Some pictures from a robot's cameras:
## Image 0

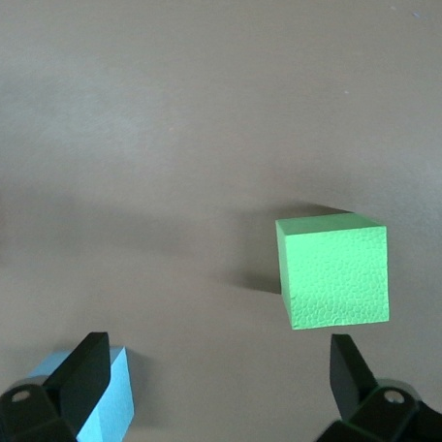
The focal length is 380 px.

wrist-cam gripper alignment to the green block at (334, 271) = right: 0.07 meters and up: 0.02 meters
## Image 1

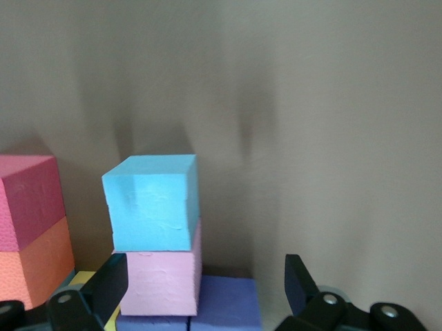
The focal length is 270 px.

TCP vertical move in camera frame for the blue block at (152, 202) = up
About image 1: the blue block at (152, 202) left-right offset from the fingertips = left: 0.04 meters
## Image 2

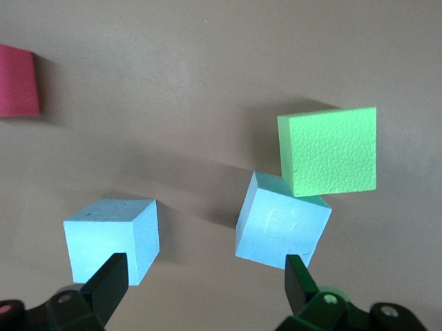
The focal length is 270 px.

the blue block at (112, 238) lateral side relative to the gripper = left
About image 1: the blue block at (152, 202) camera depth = 0.19 meters
